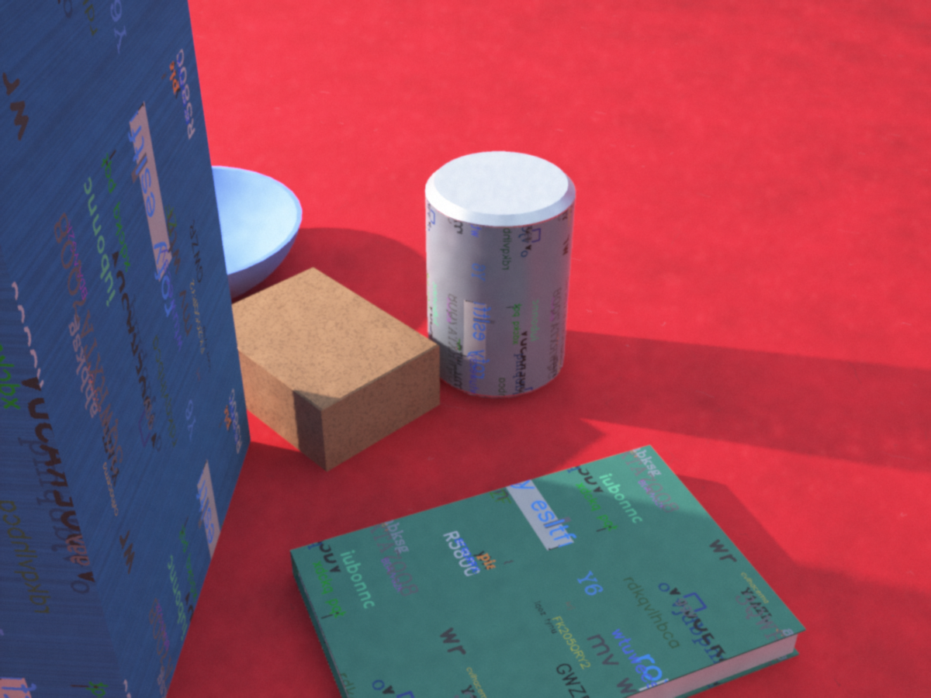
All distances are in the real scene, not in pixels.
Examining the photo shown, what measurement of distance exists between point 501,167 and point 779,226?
10.14 inches

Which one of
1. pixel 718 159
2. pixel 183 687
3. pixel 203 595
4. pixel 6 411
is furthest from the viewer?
pixel 718 159

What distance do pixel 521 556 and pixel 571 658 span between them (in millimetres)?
56

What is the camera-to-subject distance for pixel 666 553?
1.551 feet

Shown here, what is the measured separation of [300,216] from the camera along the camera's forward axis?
2.152 feet

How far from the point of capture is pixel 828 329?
635 millimetres

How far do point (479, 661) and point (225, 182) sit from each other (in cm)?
39.4

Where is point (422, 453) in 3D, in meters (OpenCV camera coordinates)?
(-0.021, 0.052, 0.548)

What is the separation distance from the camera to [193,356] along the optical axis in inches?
17.70

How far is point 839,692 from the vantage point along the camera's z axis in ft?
1.428

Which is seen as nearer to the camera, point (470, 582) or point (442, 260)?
point (470, 582)

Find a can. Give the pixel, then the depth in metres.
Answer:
(499,271), 0.532 metres

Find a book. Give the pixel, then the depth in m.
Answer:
[545,594], 0.454 m

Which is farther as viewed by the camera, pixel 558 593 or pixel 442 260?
pixel 442 260

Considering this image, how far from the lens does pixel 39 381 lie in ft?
0.999

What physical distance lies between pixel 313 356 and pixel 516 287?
0.345ft

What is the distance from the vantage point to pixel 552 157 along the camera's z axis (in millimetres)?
812

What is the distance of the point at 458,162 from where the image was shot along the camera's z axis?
0.561 meters

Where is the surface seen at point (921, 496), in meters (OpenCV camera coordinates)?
(0.216, 0.070, 0.525)
